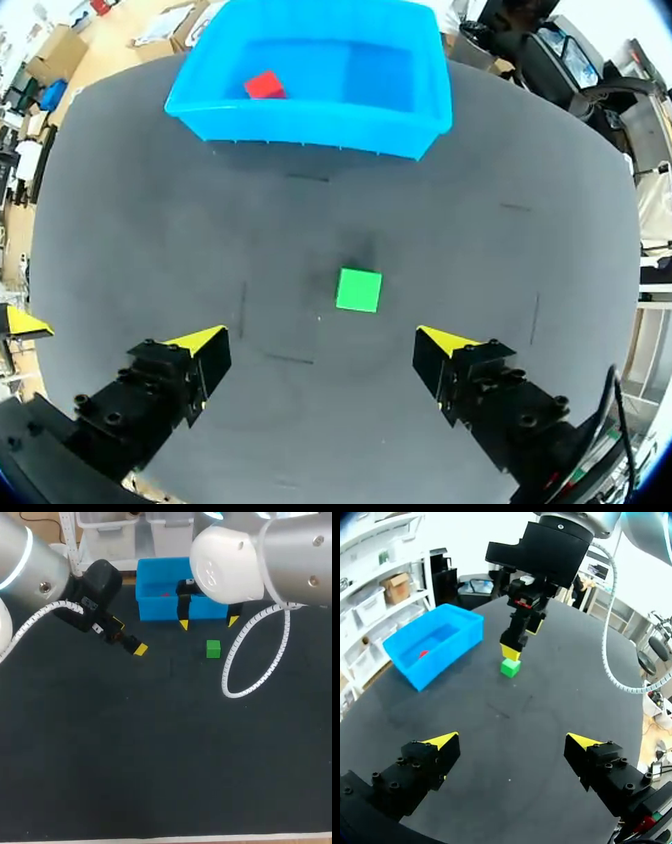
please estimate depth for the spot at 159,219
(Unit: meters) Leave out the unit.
0.217
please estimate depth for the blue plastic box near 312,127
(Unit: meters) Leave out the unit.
0.183
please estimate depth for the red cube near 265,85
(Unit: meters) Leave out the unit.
0.191
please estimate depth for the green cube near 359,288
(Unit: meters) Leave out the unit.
0.182
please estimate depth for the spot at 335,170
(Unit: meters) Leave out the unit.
0.216
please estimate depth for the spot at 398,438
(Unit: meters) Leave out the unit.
0.199
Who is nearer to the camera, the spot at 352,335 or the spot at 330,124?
spot at 330,124
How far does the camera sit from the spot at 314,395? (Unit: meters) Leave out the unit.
0.204
